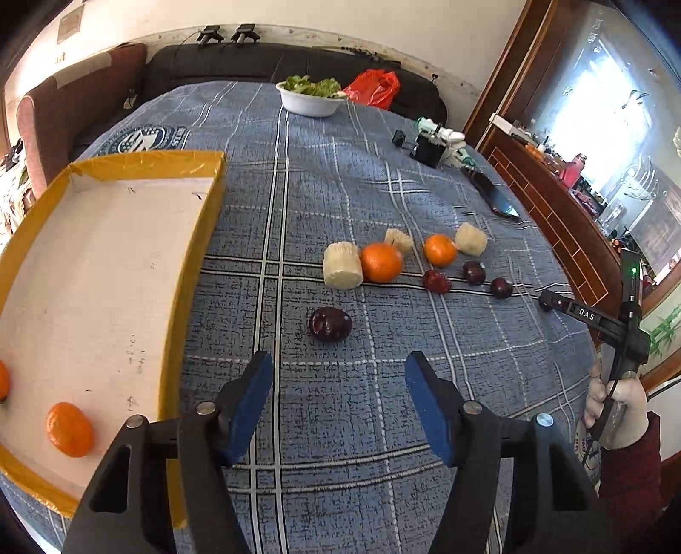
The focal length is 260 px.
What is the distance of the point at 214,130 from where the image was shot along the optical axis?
326mm

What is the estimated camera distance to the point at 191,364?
0.148 meters

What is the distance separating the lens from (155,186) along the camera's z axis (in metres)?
0.225

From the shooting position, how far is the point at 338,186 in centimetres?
29.8

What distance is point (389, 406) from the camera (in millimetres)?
167

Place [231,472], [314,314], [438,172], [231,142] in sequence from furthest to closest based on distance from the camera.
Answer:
[438,172], [231,142], [314,314], [231,472]

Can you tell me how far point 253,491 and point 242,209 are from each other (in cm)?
24.2

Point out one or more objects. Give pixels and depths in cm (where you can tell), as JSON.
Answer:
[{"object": "orange", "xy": [69, 428]}, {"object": "yellow-rimmed tray", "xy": [200, 222], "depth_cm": 16.6}, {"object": "red bag", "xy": [375, 88], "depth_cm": 84.5}, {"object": "dark plum", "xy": [330, 323], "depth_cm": 17.3}]

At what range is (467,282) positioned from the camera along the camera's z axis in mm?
271

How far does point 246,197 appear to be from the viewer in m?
0.254

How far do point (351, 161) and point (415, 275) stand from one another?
19.5 centimetres

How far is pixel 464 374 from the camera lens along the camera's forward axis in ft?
0.654

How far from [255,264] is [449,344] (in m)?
0.181

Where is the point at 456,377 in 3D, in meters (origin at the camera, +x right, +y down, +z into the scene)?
(0.098, 0.076, 0.194)

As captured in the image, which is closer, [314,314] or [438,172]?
[314,314]

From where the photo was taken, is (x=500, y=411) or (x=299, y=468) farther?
(x=500, y=411)

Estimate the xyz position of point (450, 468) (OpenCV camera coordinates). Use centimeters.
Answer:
(8.1, 13.3, 14.4)

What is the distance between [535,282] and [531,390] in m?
0.191
